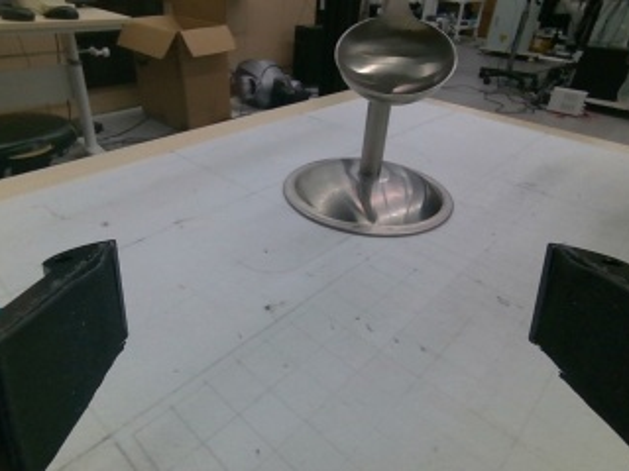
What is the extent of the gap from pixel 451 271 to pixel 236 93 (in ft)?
7.997

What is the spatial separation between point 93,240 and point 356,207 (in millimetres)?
202

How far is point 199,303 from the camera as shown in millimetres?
248

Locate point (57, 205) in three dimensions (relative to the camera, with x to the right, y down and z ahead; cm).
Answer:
(-20.7, -2.5, 33.0)

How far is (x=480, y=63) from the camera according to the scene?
4218mm

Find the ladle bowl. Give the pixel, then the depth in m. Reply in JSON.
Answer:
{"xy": [390, 59], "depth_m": 0.311}

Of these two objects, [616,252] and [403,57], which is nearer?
[403,57]

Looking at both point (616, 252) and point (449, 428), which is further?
point (616, 252)

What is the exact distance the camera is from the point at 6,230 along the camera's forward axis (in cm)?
29.4

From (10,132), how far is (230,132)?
2.597 feet

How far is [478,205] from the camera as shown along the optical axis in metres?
0.384

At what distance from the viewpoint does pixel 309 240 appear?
315mm

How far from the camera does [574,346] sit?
3.27 inches

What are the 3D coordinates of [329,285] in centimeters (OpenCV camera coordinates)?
(0.9, 3.2, 27.3)

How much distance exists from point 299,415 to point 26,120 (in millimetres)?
1179

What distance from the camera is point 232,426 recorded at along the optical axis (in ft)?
0.605

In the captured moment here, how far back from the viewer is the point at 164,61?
6.850ft

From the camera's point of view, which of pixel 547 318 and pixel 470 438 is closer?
pixel 547 318
